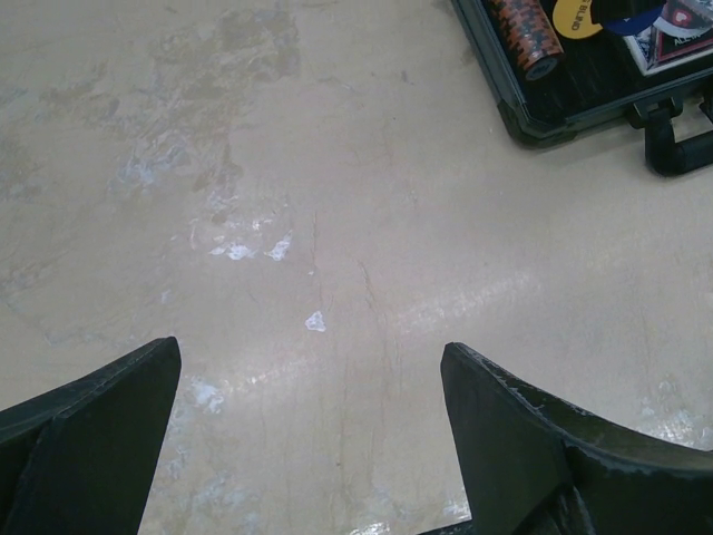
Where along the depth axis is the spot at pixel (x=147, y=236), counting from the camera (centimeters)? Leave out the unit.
42.2
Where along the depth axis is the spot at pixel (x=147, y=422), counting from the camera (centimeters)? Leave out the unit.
11.9
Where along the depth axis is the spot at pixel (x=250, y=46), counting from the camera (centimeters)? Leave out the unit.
45.1
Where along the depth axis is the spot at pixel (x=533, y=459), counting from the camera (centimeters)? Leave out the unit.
8.3
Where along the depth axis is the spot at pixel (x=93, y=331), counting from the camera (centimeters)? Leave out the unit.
40.8
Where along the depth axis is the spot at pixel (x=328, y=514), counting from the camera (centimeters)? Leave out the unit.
37.6
